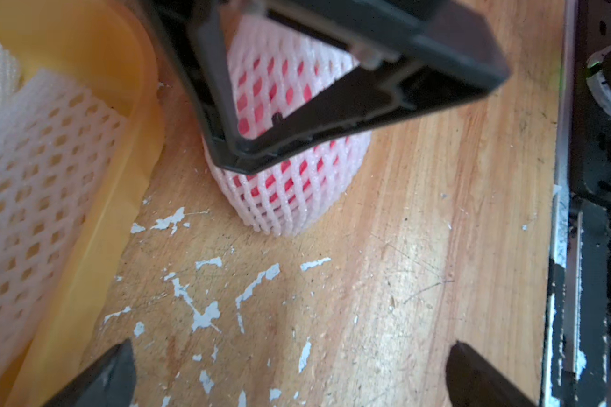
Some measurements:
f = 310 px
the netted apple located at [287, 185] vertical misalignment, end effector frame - Up: 24 millimetres.
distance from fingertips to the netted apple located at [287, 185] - 64 millimetres.
